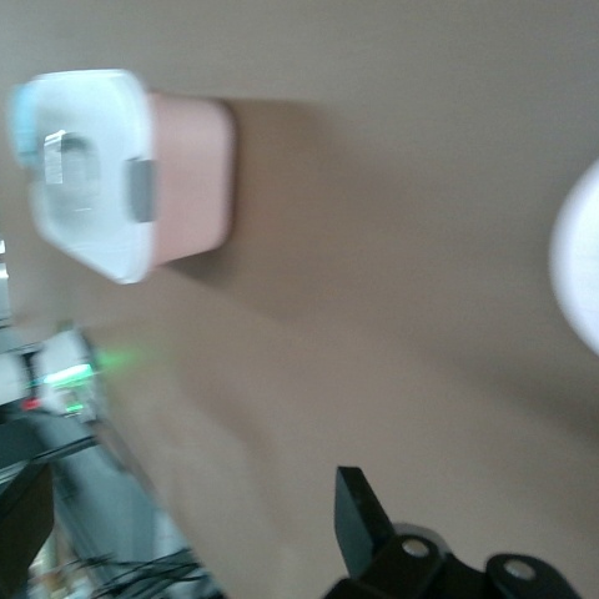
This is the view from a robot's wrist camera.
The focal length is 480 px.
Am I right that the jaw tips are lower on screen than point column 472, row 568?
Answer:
No.
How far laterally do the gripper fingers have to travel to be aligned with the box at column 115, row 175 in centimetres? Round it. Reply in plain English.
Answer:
Estimate: 11 centimeters to the left.
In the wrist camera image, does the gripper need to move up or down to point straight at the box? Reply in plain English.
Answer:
Up.
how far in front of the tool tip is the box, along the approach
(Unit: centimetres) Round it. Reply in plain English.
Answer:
Approximately 40 centimeters.
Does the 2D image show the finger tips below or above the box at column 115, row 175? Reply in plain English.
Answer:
The finger tips appear below the box at column 115, row 175 in the 2D image.
